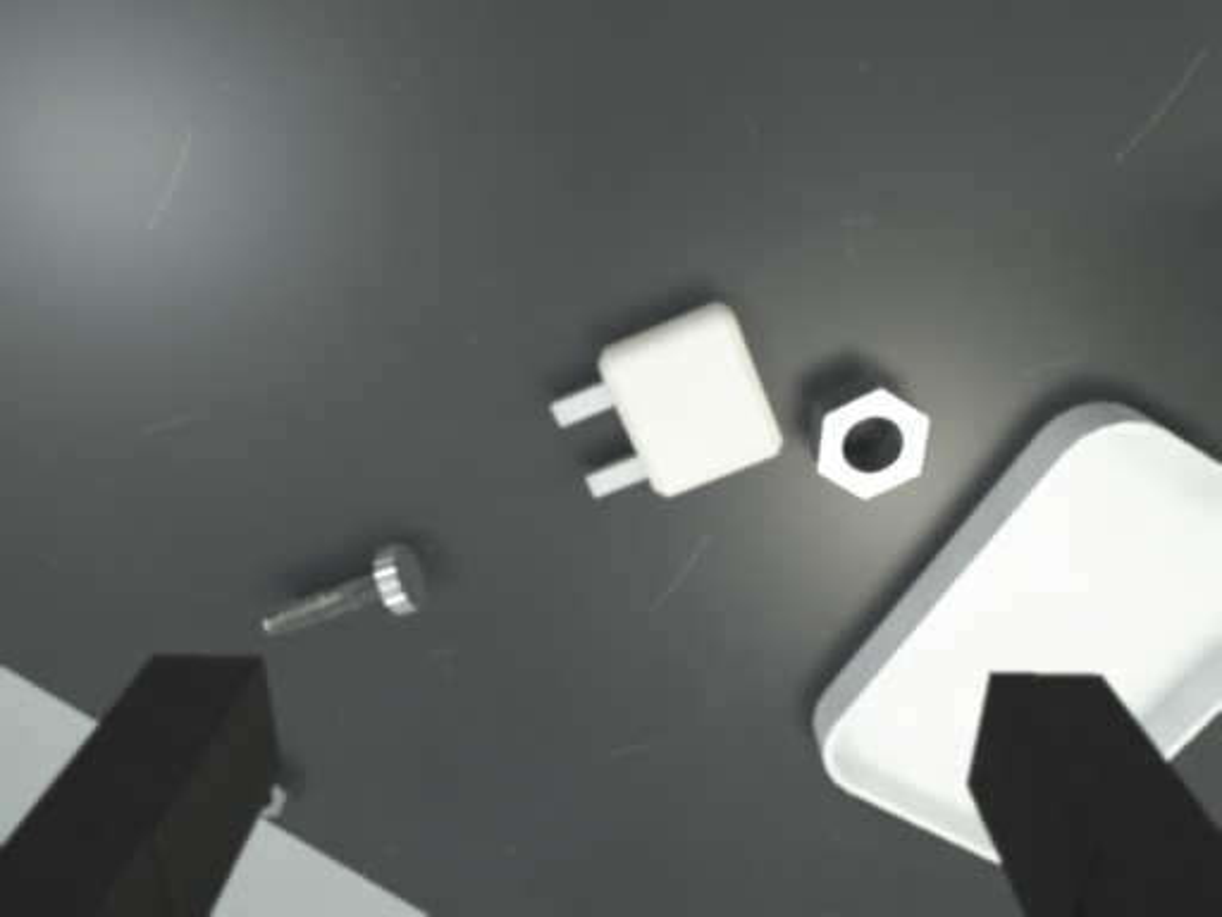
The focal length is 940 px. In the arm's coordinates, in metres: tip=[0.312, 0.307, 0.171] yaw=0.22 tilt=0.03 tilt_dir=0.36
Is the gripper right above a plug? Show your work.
Plug: pixel (679, 404)
Where the gripper would land: (613, 360)
Offset right in the picture ~ 0.017 m
Offset up in the picture ~ -0.011 m
Picture right, in the arm's axes = (cos(yaw), sin(yaw)) = (cos(0.22), sin(0.22)) = (0.976, 0.218)
Picture up, in the arm's axes = (-sin(yaw), cos(yaw)) = (-0.218, 0.976)
Move = offset right * picture right + offset up * picture up = 0.017 * (0.976, 0.218) + (-0.011) * (-0.218, 0.976) = (0.019, -0.007) m
Goal = tip + move = (0.312, 0.307) + (0.019, -0.007) = (0.331, 0.300) m
Distance to move = sqrt(0.019**2 + (-0.007)**2) = 0.02025 m
Lined up (within 0.02 m)? 0.02025 >= 0.02, so no
